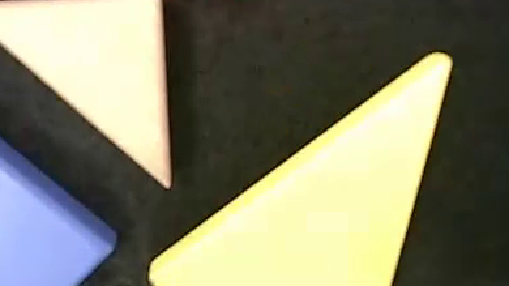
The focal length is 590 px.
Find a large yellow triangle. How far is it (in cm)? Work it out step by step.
Pixel: (312, 273)
Edges: (211, 215), (396, 267)
Size in pixels = √((396 - 211)² + (267 - 215)²) = 192 px
Real size ≈ 4.0 cm
Distance from the camera = focal length × real size / size in pixels = 590 × 4.0 / 192 = 12.3 cm
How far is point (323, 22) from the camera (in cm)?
10.7
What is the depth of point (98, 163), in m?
0.120
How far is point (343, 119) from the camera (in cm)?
11.4
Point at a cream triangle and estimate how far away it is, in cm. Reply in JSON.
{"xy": [97, 64], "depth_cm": 10.7}
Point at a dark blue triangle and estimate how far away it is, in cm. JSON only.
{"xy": [5, 234], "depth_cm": 12.2}
